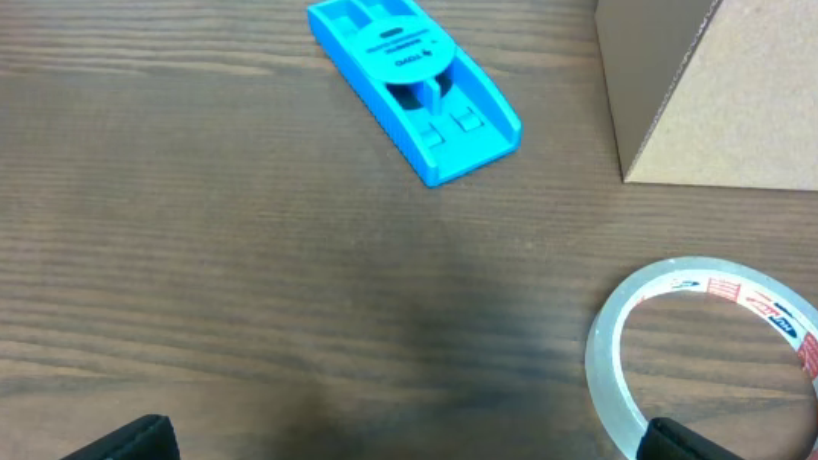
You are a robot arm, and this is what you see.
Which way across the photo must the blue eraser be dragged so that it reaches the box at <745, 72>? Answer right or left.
Right
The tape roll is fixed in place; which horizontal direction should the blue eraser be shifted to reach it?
Right
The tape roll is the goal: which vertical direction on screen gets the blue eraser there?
Down
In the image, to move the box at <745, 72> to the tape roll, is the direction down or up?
Down
